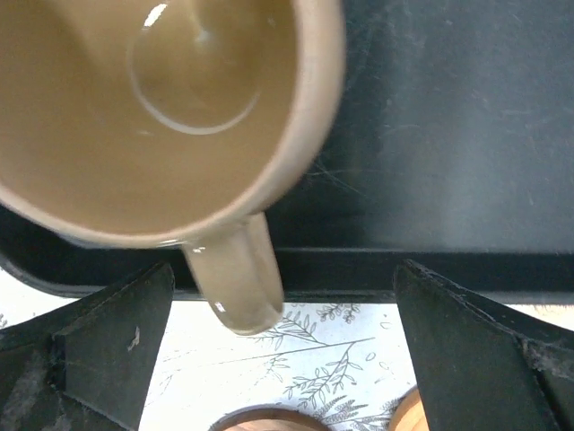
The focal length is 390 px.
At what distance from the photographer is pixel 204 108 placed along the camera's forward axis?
0.157m

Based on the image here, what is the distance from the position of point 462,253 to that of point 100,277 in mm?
167

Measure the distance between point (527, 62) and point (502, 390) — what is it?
0.452 feet

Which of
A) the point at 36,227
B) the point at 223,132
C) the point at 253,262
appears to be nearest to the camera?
the point at 253,262

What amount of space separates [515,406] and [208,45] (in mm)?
149

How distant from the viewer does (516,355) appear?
0.231ft

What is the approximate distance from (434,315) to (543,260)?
10.6 centimetres

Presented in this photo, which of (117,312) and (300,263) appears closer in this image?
(117,312)

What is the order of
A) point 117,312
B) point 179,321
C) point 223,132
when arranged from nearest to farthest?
point 117,312 → point 223,132 → point 179,321

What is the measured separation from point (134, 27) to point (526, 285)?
0.194 m

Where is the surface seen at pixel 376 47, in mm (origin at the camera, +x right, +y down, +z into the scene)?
(36, -68, 156)

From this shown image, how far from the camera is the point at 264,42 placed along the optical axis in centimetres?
14.9

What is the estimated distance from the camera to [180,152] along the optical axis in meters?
0.144

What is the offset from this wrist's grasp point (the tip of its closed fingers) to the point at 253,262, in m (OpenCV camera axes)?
(-0.009, -0.005, -0.024)

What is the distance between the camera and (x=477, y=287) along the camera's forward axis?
0.169 m

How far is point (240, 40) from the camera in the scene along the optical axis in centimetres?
15.1

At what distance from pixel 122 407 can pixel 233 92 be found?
0.117 metres

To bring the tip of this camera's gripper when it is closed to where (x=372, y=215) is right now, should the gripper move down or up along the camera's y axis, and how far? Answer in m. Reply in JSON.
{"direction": "up", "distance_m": 0.020}

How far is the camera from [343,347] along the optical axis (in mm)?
203

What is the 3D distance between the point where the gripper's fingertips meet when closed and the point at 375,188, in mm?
58

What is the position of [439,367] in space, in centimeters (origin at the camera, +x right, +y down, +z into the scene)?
(4.2, 4.2, 10.6)

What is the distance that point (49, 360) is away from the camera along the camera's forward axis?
0.236 ft

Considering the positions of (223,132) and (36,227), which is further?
(36,227)

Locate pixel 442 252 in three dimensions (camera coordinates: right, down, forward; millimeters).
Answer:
(73, 18, 182)

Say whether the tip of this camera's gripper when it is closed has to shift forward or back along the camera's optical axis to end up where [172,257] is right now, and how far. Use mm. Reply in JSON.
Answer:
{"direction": "forward", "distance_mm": 34}

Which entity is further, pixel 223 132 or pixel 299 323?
pixel 299 323

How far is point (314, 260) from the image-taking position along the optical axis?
0.181 metres
